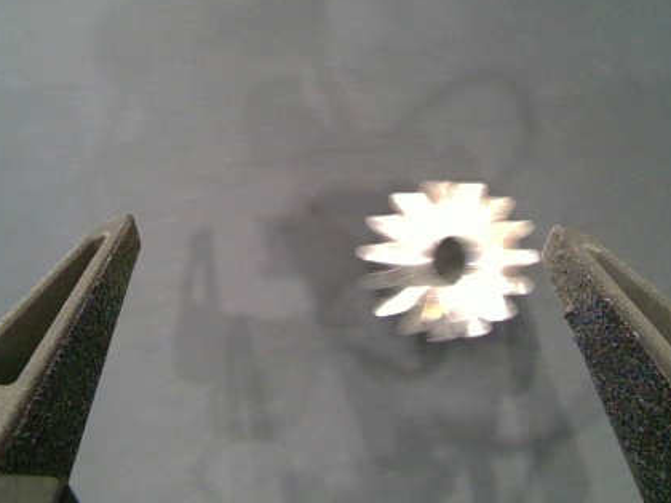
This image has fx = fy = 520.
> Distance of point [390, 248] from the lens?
around 18.6cm
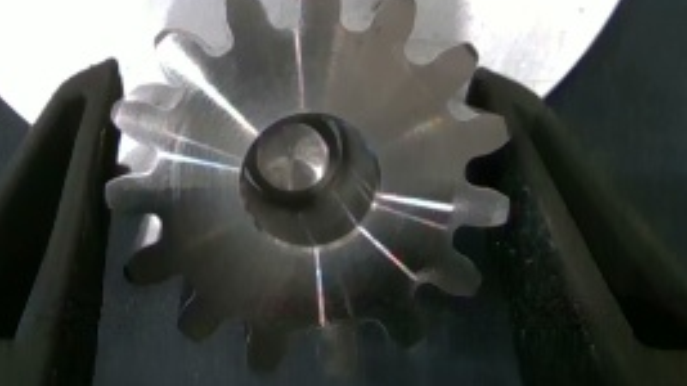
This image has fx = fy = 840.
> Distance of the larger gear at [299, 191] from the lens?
around 10.2cm
